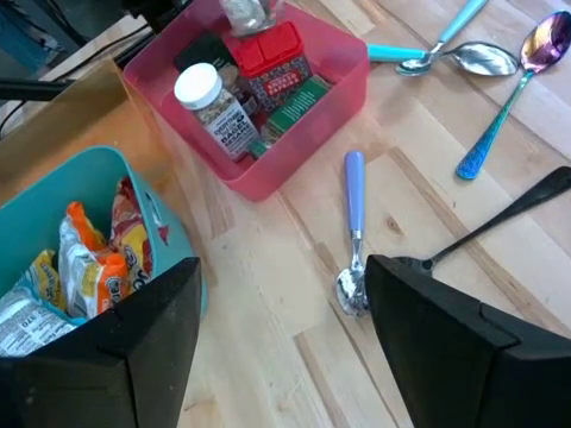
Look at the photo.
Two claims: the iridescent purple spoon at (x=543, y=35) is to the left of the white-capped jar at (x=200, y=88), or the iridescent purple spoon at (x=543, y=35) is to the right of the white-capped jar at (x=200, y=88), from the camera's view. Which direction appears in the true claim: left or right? Right
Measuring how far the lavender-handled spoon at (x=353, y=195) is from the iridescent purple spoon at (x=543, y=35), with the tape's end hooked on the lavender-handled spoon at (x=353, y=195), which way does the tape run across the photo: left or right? Right
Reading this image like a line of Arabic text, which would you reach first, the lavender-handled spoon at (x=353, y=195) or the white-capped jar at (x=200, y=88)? The lavender-handled spoon
